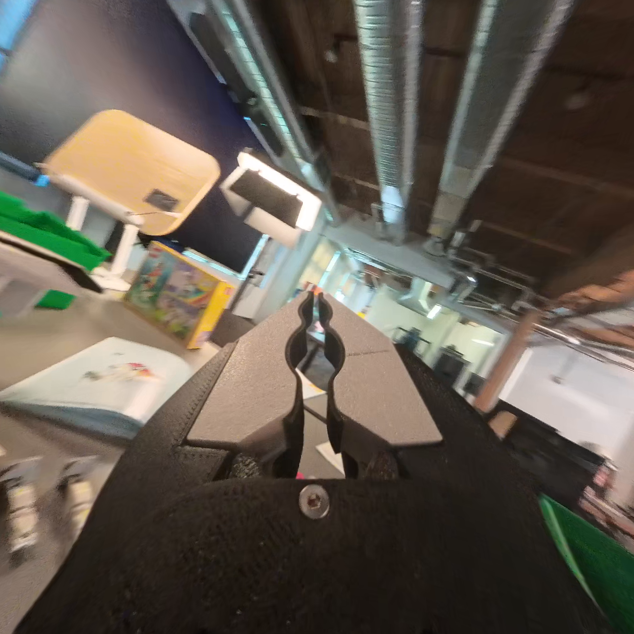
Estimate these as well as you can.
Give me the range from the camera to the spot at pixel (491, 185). It's roughly 342.8 centimetres from the lens.
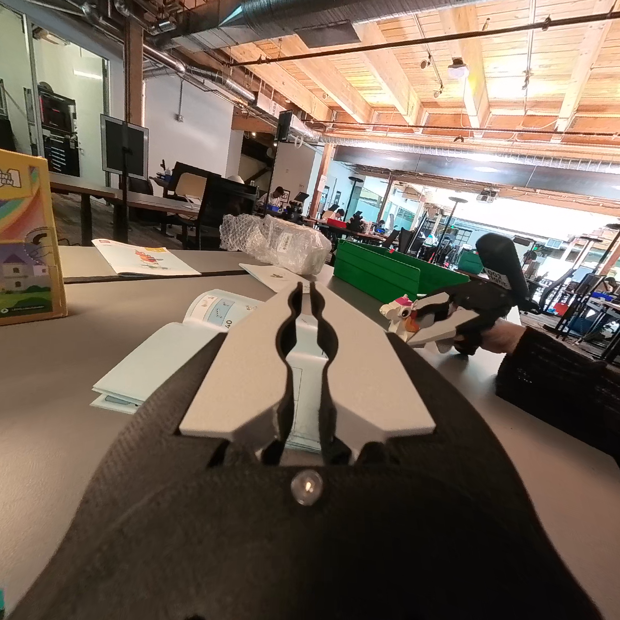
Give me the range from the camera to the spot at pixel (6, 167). It's roughly 19.5 centimetres from the lens.
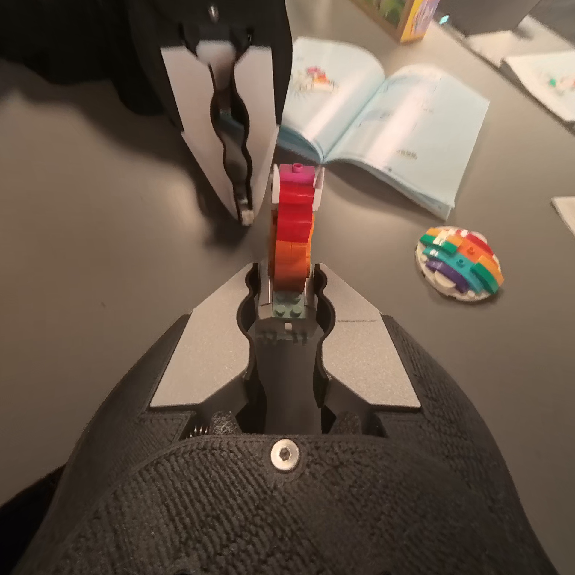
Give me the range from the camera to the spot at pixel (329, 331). It's roughly 8.7 centimetres from the lens.
